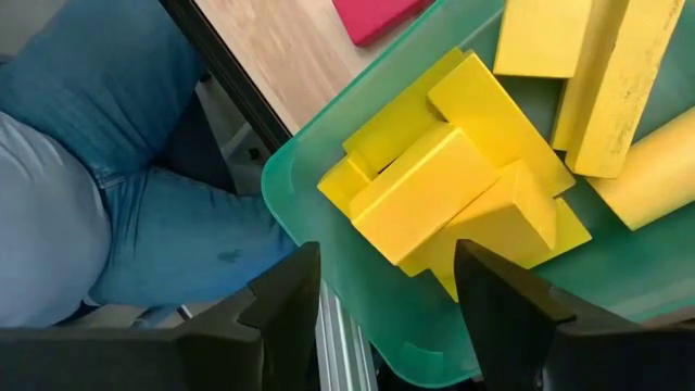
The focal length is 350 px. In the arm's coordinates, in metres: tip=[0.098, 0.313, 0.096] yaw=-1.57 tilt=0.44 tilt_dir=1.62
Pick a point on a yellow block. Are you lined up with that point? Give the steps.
Yellow block: at (442, 173)
Where the gripper would land: (431, 200)
Gap right in the picture ~ 0.003 m
Gap up in the picture ~ 0.012 m
Picture right, in the arm's axes = (cos(yaw), sin(yaw)) = (cos(-1.57), sin(-1.57)) = (0.001, -1.000)
Picture up, in the arm's axes = (-sin(yaw), cos(yaw)) = (1.000, 0.001)
Move = gap right * picture right + gap up * picture up = 0.003 * (0.001, -1.000) + 0.012 * (1.000, 0.001) = (0.012, -0.003) m
Goal = tip + move = (0.098, 0.313) + (0.012, -0.003) = (0.110, 0.310) m
Length of the move = sqrt(0.012**2 + (-0.003)**2) = 0.012 m
Lined up (within 0.02 m)? 0.012 < 0.02, so yes
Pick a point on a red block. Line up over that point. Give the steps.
Red block: at (370, 16)
Where the gripper would land: (431, 200)
Gap right in the picture ~ -0.048 m
Gap up in the picture ~ 0.077 m
Picture right, in the arm's axes = (cos(yaw), sin(yaw)) = (cos(-1.57), sin(-1.57)) = (0.001, -1.000)
Picture up, in the arm's axes = (-sin(yaw), cos(yaw)) = (1.000, 0.001)
Move = gap right * picture right + gap up * picture up = -0.048 * (0.001, -1.000) + 0.077 * (1.000, 0.001) = (0.077, 0.048) m
Goal = tip + move = (0.098, 0.313) + (0.077, 0.048) = (0.175, 0.361) m
Length of the move = sqrt(0.077**2 + 0.048**2) = 0.091 m
Lined up already (within 0.02 m)? 0.091 >= 0.02, so no
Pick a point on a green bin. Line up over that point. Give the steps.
Green bin: at (614, 269)
Where the gripper would land: (431, 200)
Gap right in the picture ~ 0.080 m
Gap up in the picture ~ -0.032 m
Picture right, in the arm's axes = (cos(yaw), sin(yaw)) = (cos(-1.57), sin(-1.57)) = (0.001, -1.000)
Picture up, in the arm's axes = (-sin(yaw), cos(yaw)) = (1.000, 0.001)
Move = gap right * picture right + gap up * picture up = 0.080 * (0.001, -1.000) + (-0.032) * (1.000, 0.001) = (-0.032, -0.080) m
Goal = tip + move = (0.098, 0.313) + (-0.032, -0.080) = (0.066, 0.233) m
Length of the move = sqrt((-0.032)**2 + (-0.080)**2) = 0.086 m
Lined up already (within 0.02 m)? 0.086 >= 0.02, so no
